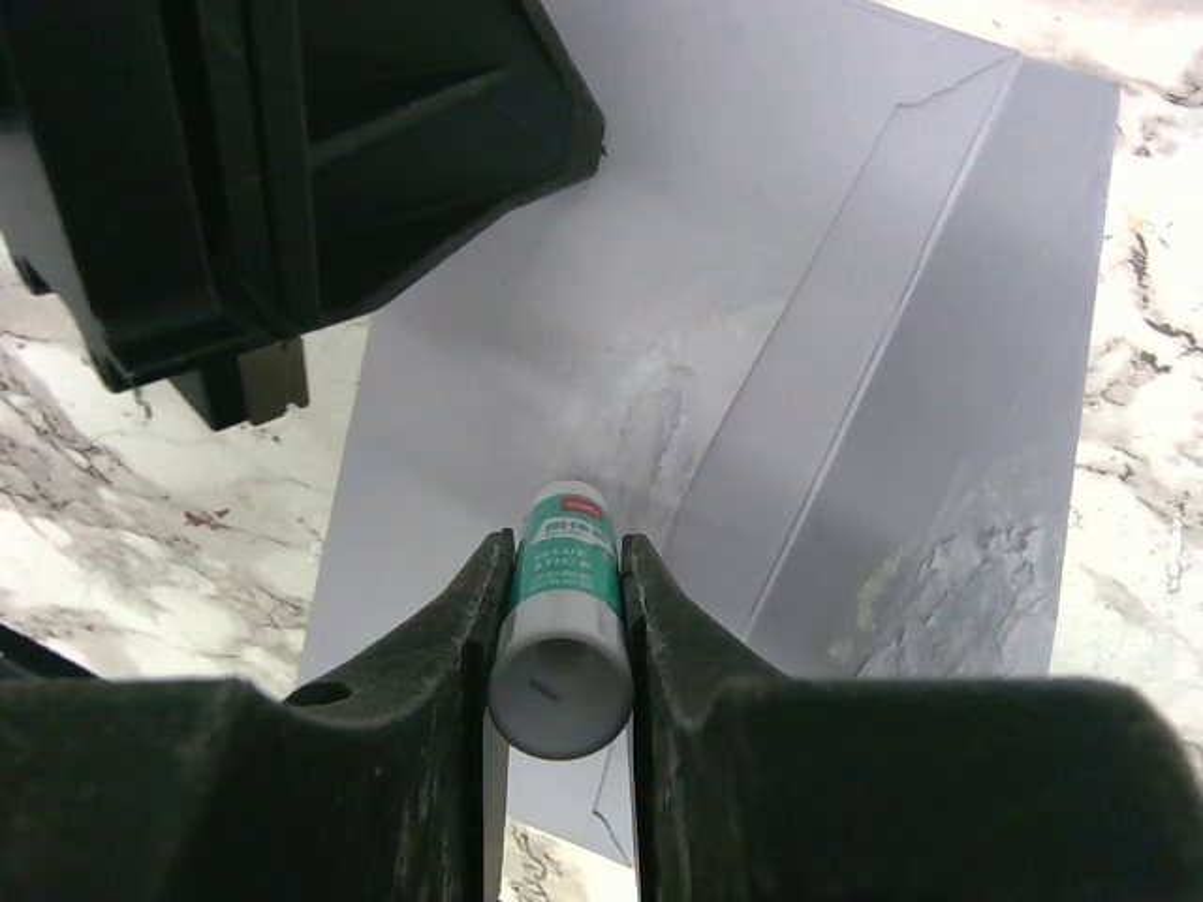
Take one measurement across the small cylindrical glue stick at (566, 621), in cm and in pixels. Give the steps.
Physical span ≈ 1.7 cm
Edge pixels: (504, 621), (623, 621)
Span in the image = 623 - 504 = 119 px
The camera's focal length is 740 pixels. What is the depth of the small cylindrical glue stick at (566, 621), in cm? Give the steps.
Depth = focal length × physical span / span in the image = 740 × 1.7 / 119 = 10.6 cm
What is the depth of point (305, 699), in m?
0.072
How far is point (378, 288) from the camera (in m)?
0.103
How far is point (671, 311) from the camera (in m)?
0.162
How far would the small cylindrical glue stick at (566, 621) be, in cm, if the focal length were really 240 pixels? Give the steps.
Depth = focal length × physical span / span in the image = 240 × 1.7 / 119 = 3.4 cm
